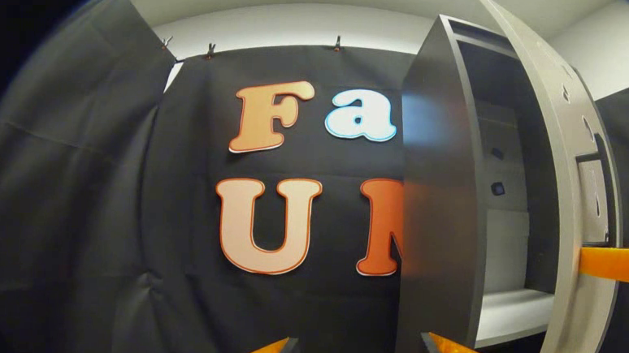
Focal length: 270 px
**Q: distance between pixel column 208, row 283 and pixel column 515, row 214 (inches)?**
38.2

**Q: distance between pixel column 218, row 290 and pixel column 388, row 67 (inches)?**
44.9

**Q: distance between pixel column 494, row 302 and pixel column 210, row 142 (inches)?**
39.2

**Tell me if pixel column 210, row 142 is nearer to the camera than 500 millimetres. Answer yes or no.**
No

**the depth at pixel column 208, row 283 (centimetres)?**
75.1

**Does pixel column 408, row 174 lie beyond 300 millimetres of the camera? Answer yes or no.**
Yes

